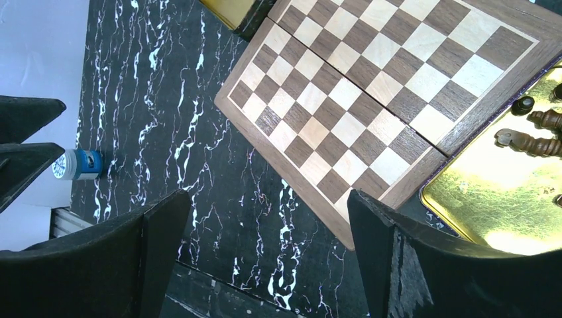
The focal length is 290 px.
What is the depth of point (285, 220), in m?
0.395
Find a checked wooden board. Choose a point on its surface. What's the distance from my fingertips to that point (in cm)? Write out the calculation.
Where the fingertips would meet: at (266, 196), depth ≈ 14.9 cm
Checked wooden board: at (338, 146), depth ≈ 33.4 cm
Forward = object depth - fingertip depth = 33.4 - 14.9 = 18.5 cm
Right of the fingertips ≈ 7.4 cm
Down from the fingertips ≈ -3.6 cm
Straight-line distance = sqrt(forward^2 + right^2 + down^2) = sqrt(18.5^2 + 7.4^2 + (-3.6)^2) = 20.2 cm
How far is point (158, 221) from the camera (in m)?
0.112
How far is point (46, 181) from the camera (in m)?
0.687
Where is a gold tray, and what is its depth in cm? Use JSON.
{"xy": [490, 193], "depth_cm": 27.7}
